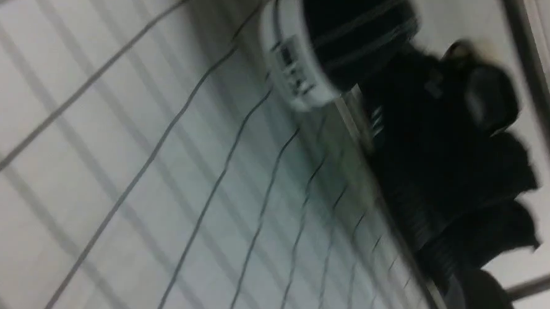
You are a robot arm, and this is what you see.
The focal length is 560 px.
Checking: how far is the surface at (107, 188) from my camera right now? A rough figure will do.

27cm

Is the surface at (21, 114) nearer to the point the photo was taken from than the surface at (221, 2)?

yep

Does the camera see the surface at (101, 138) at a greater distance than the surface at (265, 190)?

nope

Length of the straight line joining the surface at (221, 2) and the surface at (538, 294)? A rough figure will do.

75cm

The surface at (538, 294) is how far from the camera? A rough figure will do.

90cm

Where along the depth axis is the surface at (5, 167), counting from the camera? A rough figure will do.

22cm

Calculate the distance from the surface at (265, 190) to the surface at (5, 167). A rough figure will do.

21cm

